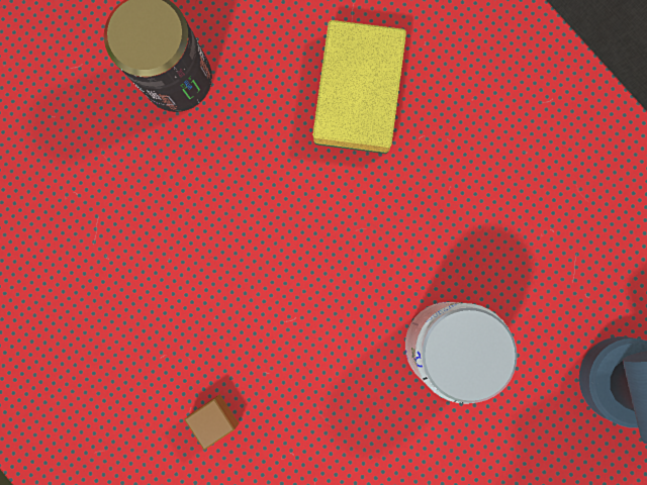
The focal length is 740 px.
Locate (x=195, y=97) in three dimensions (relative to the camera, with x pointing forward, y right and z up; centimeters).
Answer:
(66.5, -11.5, 13.1)

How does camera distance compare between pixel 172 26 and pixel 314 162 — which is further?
pixel 314 162

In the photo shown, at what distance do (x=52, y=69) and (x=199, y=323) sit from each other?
0.28 metres

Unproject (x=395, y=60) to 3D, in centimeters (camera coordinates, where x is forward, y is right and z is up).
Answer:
(65.6, 6.4, 16.2)

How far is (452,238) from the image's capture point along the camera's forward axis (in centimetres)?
67.9

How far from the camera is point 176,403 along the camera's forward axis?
2.205ft

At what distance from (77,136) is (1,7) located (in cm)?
14.5

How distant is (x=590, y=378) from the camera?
63.7cm

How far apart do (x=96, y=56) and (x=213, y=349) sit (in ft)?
0.97

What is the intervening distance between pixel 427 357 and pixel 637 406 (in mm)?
164

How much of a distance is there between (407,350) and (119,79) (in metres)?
0.36

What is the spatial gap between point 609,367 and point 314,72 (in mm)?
371

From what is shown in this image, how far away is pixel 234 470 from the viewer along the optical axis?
2.189ft

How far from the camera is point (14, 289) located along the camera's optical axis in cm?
68.1

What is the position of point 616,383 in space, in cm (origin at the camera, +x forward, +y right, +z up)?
(61.9, 24.5, -11.8)

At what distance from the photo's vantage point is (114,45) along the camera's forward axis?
22.45 inches

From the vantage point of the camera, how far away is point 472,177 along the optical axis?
682 millimetres

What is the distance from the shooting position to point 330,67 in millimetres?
657

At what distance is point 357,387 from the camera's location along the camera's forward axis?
671 millimetres
